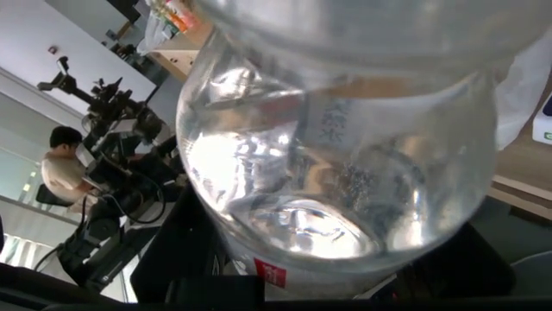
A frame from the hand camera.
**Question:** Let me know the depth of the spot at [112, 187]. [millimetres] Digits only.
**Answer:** 585

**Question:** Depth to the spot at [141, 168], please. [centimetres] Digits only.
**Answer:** 61.5

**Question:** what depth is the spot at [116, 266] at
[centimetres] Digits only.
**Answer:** 60.5

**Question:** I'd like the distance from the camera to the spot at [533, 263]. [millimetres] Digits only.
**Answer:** 912

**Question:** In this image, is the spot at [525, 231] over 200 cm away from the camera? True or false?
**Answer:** False

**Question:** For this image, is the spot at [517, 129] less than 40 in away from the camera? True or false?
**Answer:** True

